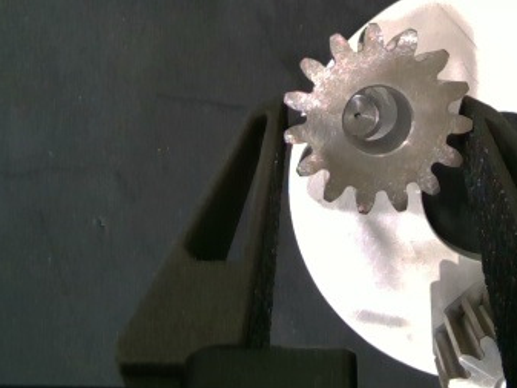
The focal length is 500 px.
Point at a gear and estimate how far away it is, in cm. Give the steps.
Location: (376, 129)
Endpoints: (374, 23), (381, 189)
Size in pixels = √((381 − 374)² + (189 − 23)²) = 166 px
True size ≈ 3.7 cm
Depth = focal length × true size ÷ size in pixels = 500 × 3.7 ÷ 166 = 11.1 cm
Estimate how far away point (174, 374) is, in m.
0.064
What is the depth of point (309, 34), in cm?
16.4
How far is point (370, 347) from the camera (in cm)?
17.7
